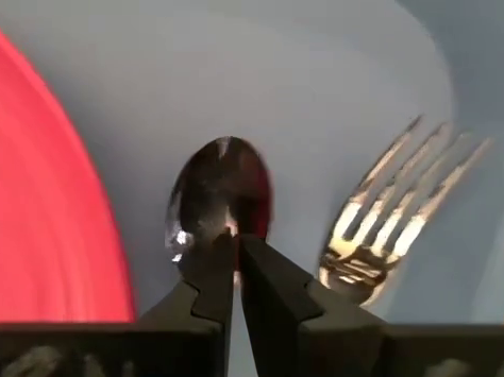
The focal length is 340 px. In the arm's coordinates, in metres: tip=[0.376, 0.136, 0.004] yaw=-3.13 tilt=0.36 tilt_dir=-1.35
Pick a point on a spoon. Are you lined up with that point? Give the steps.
Spoon: pixel (223, 196)
Where the gripper would land: (240, 247)
Offset right in the picture ≈ -0.005 m
Offset up in the picture ≈ 0.017 m
Picture right, in the arm's axes = (cos(yaw), sin(yaw)) = (cos(-3.13), sin(-3.13)) = (-1.000, -0.012)
Picture up, in the arm's axes = (-sin(yaw), cos(yaw)) = (0.012, -1.000)
Move = offset right · picture right + offset up · picture up = -0.005 · (-1.000, -0.012) + 0.017 · (0.012, -1.000) = (0.005, -0.017) m
Target = tip + move = (0.376, 0.136) + (0.005, -0.017) = (0.381, 0.119) m
Distance to move = √(0.005² + (-0.017)²) = 0.018 m
Lined up (within 0.02 m)? 0.018 < 0.02, so yes
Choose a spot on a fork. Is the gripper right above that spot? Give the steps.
Fork: pixel (395, 212)
Where the gripper would land: (240, 247)
Offset right in the picture ≈ 0.050 m
Offset up in the picture ≈ 0.011 m
Picture right, in the arm's axes = (cos(yaw), sin(yaw)) = (cos(-3.13), sin(-3.13)) = (-1.000, -0.012)
Picture up, in the arm's axes = (-sin(yaw), cos(yaw)) = (0.012, -1.000)
Move = offset right · picture right + offset up · picture up = 0.050 · (-1.000, -0.012) + 0.011 · (0.012, -1.000) = (-0.050, -0.012) m
Target = tip + move = (0.376, 0.136) + (-0.050, -0.012) = (0.326, 0.124) m
Distance to move = √((-0.050)² + (-0.012)²) = 0.051 m
Lined up (within 0.02 m)? 0.051 ≥ 0.02, so no
